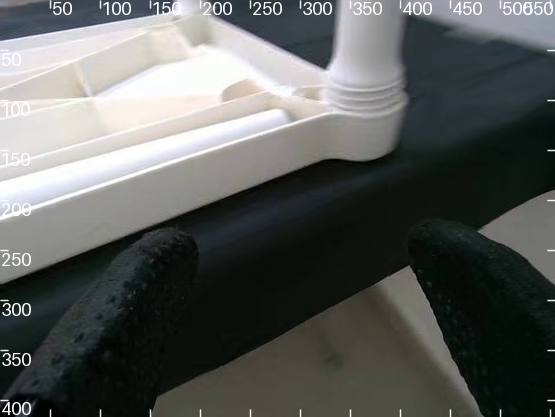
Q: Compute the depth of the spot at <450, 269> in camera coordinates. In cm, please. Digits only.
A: 8.1
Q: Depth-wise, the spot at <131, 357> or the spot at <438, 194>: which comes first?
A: spot at <131, 357>
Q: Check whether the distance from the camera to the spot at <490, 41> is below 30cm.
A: No
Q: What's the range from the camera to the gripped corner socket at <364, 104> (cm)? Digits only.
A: 20.6
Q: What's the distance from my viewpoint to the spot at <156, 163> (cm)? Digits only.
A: 18.8
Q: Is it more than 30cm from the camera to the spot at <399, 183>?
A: No
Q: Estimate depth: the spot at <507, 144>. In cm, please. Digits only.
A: 24.2
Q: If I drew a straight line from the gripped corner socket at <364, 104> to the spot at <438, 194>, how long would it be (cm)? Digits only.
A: 8.0
